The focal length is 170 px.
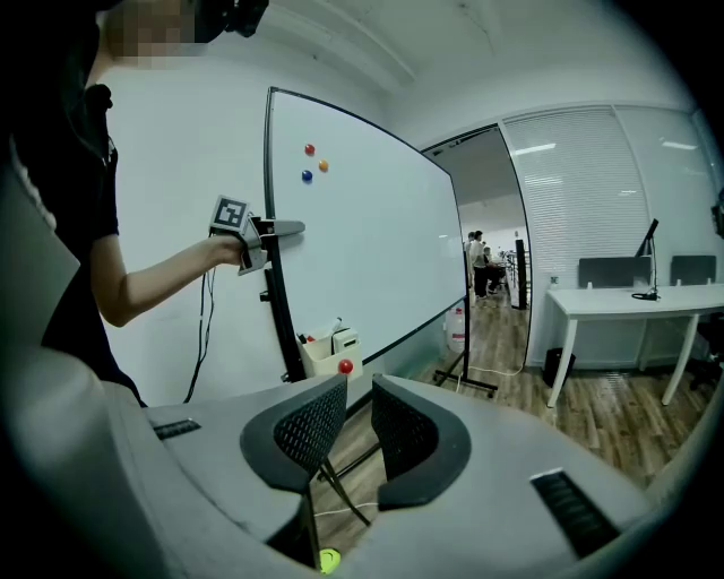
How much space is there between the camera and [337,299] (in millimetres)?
456

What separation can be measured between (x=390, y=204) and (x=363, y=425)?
130.8 cm

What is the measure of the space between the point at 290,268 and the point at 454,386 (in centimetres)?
152.7

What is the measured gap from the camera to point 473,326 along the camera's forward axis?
7.422 ft

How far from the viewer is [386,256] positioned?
0.564m

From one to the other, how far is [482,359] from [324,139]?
2077 mm

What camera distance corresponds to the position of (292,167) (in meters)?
0.365

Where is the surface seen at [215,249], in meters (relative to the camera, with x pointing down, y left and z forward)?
(-0.072, 0.270, 0.252)

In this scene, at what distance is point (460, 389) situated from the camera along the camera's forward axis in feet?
3.803

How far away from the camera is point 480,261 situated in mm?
3677

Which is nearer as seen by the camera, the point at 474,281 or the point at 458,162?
the point at 458,162

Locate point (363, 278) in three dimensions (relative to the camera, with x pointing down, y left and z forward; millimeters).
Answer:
(-29, -2, 508)

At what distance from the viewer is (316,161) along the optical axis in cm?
40.1

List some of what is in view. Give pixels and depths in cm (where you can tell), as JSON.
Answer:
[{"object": "marker tray", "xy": [327, 340]}, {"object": "whiteboard", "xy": [362, 226], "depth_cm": 50.1}]

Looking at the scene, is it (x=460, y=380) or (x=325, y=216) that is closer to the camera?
(x=325, y=216)

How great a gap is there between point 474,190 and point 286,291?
328.7 centimetres

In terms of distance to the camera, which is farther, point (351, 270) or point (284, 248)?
point (351, 270)

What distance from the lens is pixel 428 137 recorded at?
1373mm
